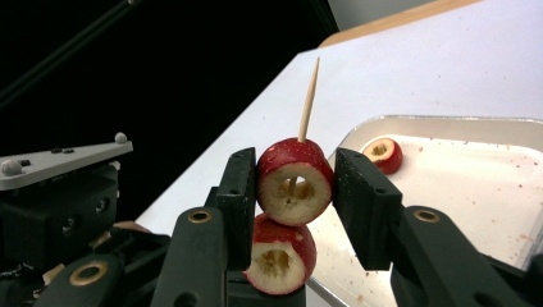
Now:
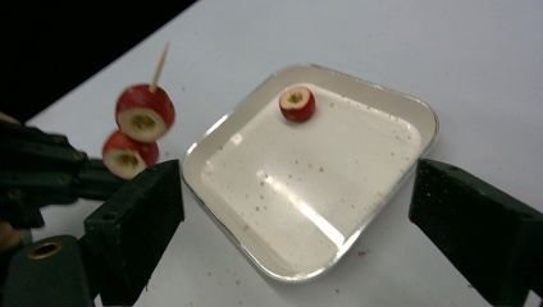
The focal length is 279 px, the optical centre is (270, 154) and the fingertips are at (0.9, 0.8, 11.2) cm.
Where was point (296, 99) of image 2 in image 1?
[379, 151]
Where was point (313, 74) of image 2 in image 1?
[391, 125]
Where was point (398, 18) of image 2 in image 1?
[464, 53]
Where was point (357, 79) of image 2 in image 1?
[443, 117]
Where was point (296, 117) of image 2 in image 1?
[384, 168]
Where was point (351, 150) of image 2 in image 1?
[462, 191]
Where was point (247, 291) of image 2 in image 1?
out of view
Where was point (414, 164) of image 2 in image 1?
out of view
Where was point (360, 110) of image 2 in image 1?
[456, 148]
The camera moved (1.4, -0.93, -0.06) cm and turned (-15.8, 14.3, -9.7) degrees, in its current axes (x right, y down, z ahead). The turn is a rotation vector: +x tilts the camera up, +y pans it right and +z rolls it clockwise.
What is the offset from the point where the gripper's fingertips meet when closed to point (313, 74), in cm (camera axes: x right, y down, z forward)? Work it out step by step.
In image 1: (391, 125)
Lens distortion: small
With the camera's turn undone = (391, 125) rotated by (15.8, -14.3, 9.7) degrees = (329, 64)
Disparity in x = 329 - 313 = 16 px
Pixels from centre = 329 - 270 = 59 px
Depth = (focal length × move right - pixels from centre × move ahead) / disparity = (279 × 1.4 - 59 × (-0.06)) / 16 = (390.6 - (-3.54)) / 16 = 394.14 / 16 = 24.6 cm
Right of the camera = (x - centre x) × depth / focal length = (313 - 270) × 24.6 / 279 = 3.8 cm
Down from the camera = (y - centre y) × depth / focal length = (74 - 154) × 24.6 / 279 = -7.1 cm
Offset = (right, down, depth) - fingertips = (3.8, -7.1, 24.6) - (0.9, 0.8, 11.2) = (2.9, -7.9, 13.4) cm
Is that point where the fingertips would close? no
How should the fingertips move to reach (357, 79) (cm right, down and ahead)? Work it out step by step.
In image 1: (443, 117)
Lens distortion: small
With the camera's turn undone = (443, 117) rotated by (15.8, -14.3, 9.7) degrees = (375, 66)
Disparity in x = 375 - 357 = 18 px
Pixels from centre = 375 - 270 = 105 px
Depth = (focal length × move right - pixels from centre × move ahead) / disparity = (279 × 1.4 - 105 × (-0.06)) / 18 = (390.6 - (-6.3)) / 18 = 396.9 / 18 = 22.0 cm
Right of the camera = (x - centre x) × depth / focal length = (357 - 270) × 22.0 / 279 = 6.9 cm
Down from the camera = (y - centre y) × depth / focal length = (79 - 154) × 22.0 / 279 = -5.9 cm
Offset = (right, down, depth) - fingertips = (6.9, -5.9, 22.0) - (0.9, 0.8, 11.2) = (6.0, -6.7, 10.8) cm
Is that point where the fingertips would close? no
